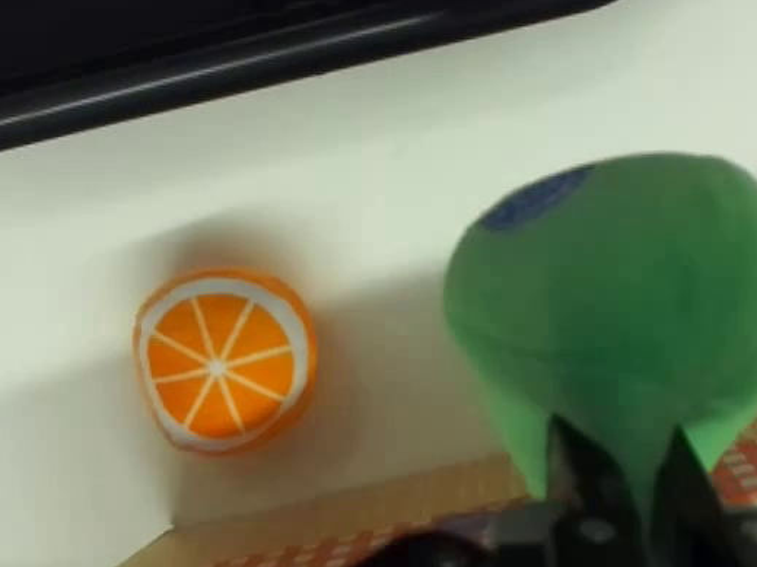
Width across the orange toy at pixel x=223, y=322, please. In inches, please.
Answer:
2.0 inches
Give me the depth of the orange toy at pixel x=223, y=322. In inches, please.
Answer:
11.9 inches
